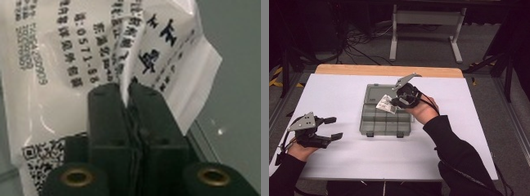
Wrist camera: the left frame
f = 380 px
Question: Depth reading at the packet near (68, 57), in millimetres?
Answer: It's 90 millimeters away.

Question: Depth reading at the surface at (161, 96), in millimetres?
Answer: It's 94 millimeters away.

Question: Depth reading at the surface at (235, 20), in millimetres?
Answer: It's 269 millimeters away.

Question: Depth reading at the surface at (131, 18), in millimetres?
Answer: It's 92 millimeters away.

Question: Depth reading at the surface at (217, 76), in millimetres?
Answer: It's 249 millimeters away.

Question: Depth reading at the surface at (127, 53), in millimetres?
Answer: It's 91 millimeters away.

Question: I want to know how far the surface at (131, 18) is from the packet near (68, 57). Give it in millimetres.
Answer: 18 millimeters or so.

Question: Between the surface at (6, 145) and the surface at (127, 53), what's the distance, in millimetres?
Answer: Roughly 137 millimeters.

